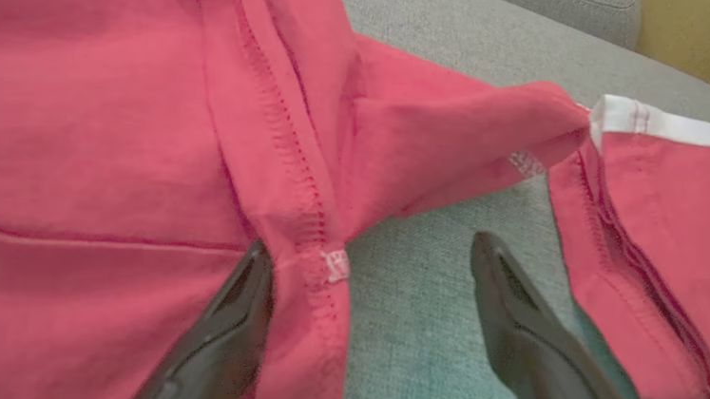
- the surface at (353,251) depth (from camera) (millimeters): 131
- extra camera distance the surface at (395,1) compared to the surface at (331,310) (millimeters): 130
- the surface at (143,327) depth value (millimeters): 94
